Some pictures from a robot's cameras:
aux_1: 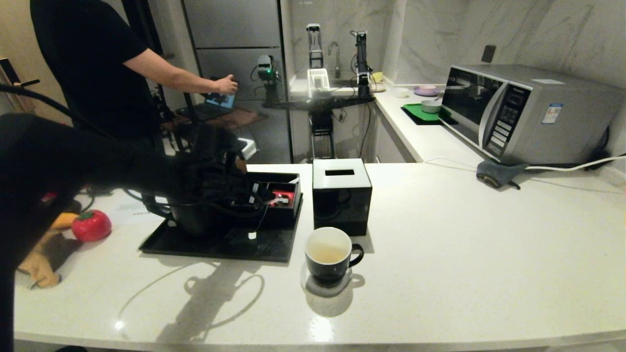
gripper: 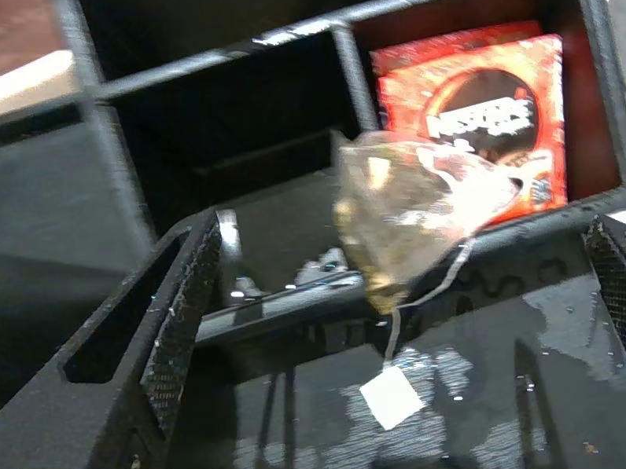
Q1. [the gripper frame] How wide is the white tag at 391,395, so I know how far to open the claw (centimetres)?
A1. 2.0cm

